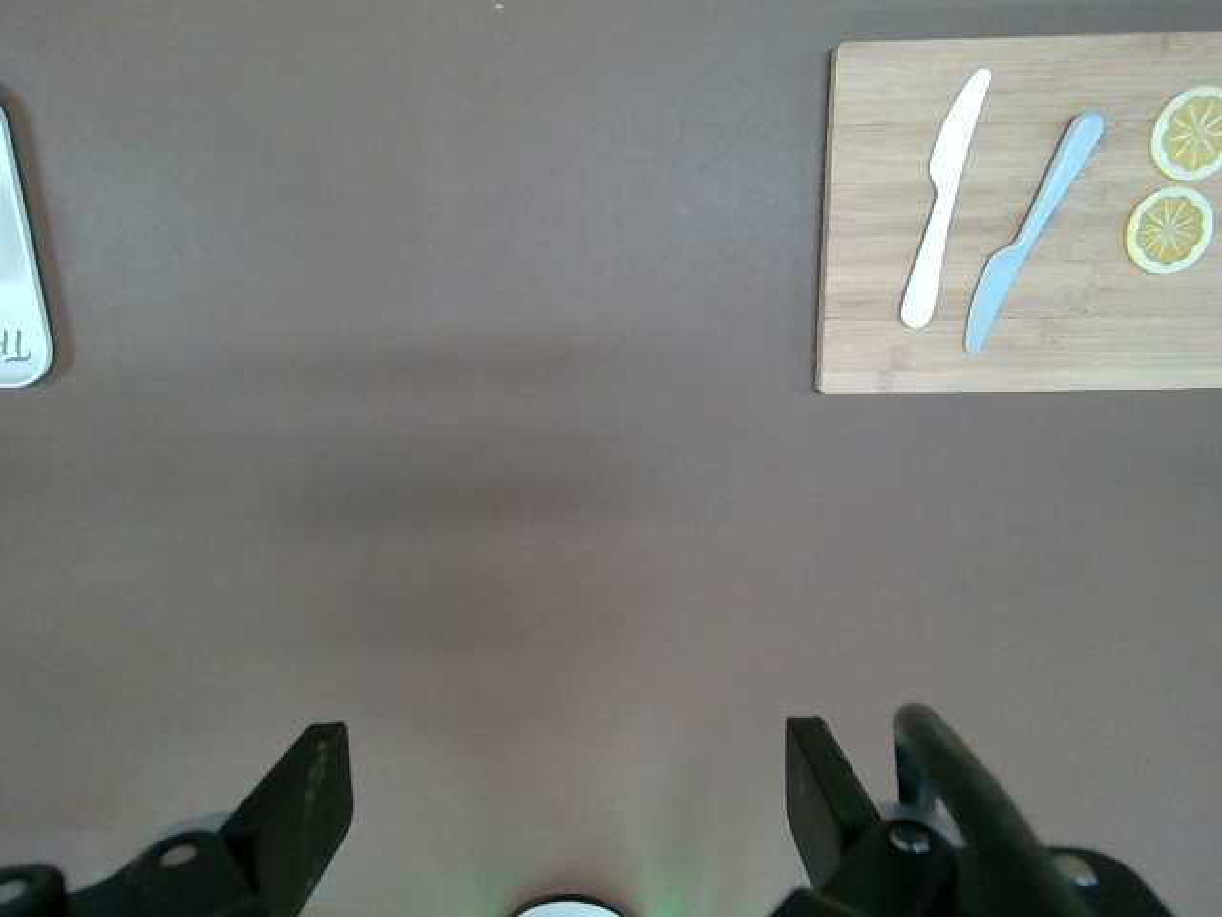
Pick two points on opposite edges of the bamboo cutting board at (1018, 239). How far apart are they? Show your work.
Actual size ≈ 23.9 cm
Edges: (1018, 39), (1018, 390)
Apparent size = 390 − 39 = 351 px
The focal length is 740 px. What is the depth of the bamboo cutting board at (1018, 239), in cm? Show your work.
Depth = focal length × actual size / apparent size = 740 × 23.9 / 351 = 50.4 cm
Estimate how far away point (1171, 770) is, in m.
0.636
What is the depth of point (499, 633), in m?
0.614
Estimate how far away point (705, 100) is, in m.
0.509
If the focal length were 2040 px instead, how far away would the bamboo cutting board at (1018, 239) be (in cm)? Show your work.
Depth = focal length × actual size / apparent size = 2040 × 23.9 / 351 = 138.9 cm
